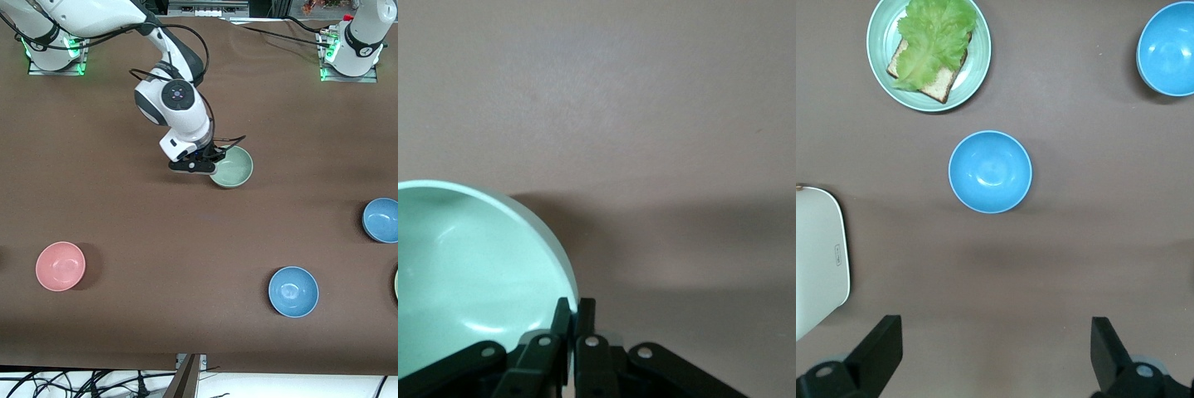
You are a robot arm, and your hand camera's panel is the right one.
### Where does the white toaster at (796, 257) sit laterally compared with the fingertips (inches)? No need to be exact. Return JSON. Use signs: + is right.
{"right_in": -12}

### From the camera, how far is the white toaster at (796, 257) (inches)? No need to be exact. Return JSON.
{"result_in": 18}

